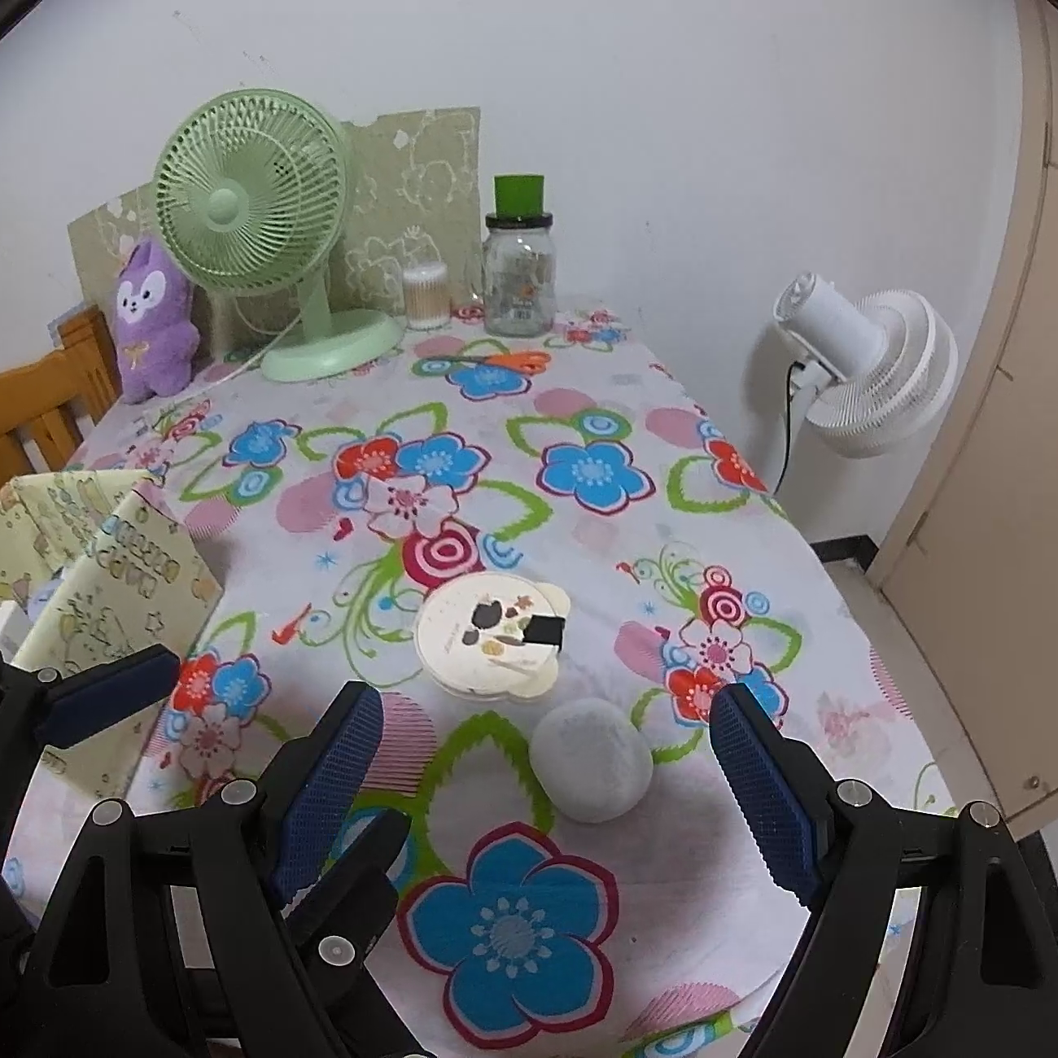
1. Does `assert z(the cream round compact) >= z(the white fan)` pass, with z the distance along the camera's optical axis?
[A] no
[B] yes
A
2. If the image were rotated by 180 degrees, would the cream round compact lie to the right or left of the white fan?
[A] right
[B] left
A
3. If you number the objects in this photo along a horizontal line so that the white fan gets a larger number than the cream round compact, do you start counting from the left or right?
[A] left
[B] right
A
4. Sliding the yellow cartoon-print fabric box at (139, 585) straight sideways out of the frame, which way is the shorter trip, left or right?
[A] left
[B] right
A
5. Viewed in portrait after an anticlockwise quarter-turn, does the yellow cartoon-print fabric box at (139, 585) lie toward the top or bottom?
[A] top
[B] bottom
B
